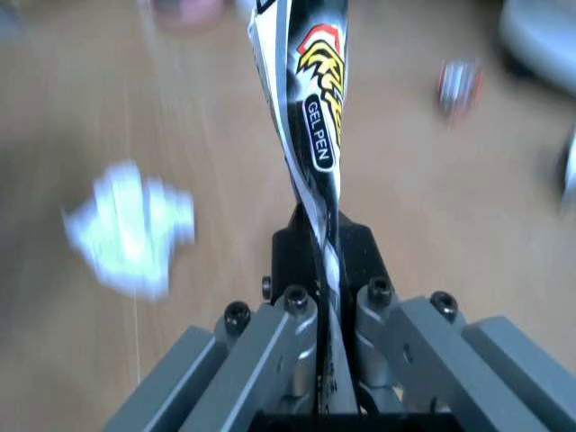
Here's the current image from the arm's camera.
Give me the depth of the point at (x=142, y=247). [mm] Roughly 398mm
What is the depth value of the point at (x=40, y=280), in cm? Roughly 40.2cm
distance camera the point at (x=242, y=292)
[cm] Roughly 39.9cm
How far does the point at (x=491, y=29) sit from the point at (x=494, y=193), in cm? Roughly 58.0cm
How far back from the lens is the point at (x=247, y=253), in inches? Roughly 17.0in
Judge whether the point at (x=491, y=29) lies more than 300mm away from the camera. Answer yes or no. Yes
